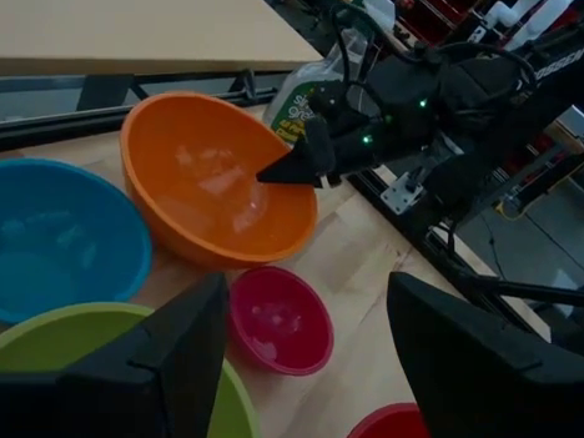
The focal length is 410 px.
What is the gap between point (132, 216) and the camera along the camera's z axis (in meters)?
0.362

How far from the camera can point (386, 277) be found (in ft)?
2.139

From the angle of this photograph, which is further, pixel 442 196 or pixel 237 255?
pixel 442 196

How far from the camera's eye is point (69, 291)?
0.338 m

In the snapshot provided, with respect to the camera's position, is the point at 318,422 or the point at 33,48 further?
the point at 33,48

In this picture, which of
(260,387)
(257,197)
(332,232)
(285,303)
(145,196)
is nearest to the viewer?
(145,196)

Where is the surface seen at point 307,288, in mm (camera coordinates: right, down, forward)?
(17, 77, 448)

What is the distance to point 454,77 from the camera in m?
0.447

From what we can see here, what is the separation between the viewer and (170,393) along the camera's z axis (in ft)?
0.204

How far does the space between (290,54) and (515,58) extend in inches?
22.50

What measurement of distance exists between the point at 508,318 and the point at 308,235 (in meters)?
0.546

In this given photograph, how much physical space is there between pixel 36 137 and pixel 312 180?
0.307m

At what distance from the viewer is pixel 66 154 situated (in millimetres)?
446

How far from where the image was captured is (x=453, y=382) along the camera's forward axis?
0.076m

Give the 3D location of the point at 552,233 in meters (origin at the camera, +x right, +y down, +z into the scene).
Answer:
(2.564, 0.149, 4.049)

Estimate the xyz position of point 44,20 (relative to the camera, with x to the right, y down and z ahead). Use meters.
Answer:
(-0.319, -0.256, 0.506)

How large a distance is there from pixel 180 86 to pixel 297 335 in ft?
1.524

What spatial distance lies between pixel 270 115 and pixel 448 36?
3112mm

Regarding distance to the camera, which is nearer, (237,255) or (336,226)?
(237,255)

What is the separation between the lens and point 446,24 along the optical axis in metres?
3.236

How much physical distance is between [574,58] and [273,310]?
46.2cm

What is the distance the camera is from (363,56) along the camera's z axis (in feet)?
2.106

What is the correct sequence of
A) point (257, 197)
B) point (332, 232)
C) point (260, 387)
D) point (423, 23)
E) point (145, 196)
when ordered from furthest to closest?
point (423, 23)
point (332, 232)
point (257, 197)
point (260, 387)
point (145, 196)
